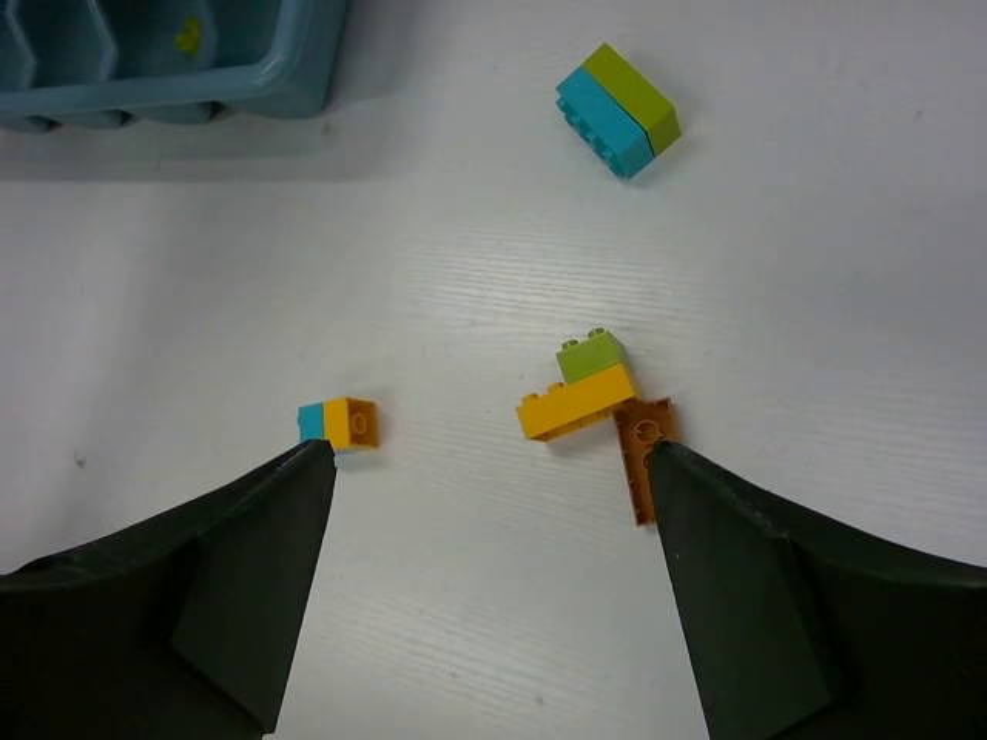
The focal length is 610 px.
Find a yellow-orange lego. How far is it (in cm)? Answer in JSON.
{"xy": [560, 412], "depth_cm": 32.3}
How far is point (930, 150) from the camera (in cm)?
30.1
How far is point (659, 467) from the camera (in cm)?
13.8
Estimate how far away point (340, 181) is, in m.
0.46
